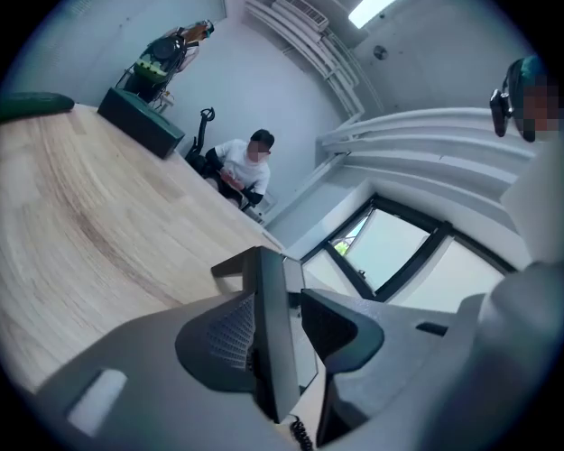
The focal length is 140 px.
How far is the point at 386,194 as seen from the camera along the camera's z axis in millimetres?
1263

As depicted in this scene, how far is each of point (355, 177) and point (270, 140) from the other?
46.50 inches

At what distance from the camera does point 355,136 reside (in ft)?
5.564

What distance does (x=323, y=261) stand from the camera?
1505 mm

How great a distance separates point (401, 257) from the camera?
1.032 metres

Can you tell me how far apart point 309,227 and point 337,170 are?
3.753 feet

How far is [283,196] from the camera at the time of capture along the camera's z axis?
225.6 centimetres

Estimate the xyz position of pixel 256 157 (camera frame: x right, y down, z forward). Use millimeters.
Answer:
(-206, -558, 1035)

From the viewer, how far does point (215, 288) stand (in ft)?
0.553

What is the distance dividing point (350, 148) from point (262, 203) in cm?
157.6

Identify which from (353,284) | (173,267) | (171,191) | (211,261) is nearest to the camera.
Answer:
(173,267)

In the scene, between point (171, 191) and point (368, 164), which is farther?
point (368, 164)

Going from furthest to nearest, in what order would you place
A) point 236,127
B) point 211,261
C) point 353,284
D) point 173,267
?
point 236,127 > point 353,284 > point 211,261 > point 173,267

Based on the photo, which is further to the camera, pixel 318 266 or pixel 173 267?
pixel 318 266

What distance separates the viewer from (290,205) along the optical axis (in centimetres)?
221.4

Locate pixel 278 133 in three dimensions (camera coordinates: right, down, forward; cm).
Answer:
(-5.5, -146.0, 192.8)

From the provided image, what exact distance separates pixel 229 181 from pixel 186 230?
35.65 inches

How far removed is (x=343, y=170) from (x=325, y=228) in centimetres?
100.0

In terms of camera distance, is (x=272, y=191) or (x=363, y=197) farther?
(x=272, y=191)

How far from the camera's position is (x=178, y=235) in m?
0.176

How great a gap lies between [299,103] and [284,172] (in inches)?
47.31

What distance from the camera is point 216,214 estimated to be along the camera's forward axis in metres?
0.319

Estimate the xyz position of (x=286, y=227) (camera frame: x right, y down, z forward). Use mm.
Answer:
(65, 32, 1952)
